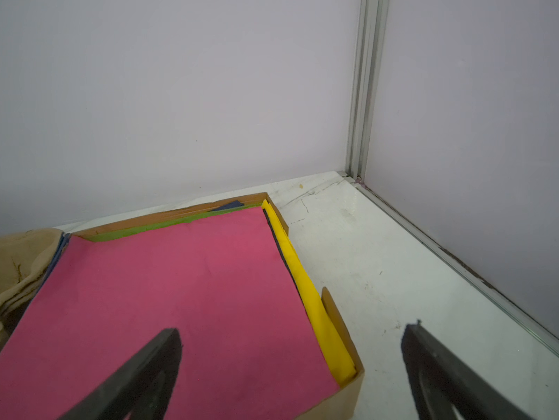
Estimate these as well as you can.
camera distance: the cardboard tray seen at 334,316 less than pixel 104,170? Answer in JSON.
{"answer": true}
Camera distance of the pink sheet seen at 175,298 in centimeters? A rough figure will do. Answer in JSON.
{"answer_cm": 18}
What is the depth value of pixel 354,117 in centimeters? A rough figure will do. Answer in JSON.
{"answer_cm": 45}
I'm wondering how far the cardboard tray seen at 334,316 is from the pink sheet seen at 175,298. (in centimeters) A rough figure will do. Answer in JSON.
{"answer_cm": 12}
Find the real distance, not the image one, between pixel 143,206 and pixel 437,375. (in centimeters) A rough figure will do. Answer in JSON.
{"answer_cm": 44}
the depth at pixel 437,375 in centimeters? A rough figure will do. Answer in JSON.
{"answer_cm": 7}
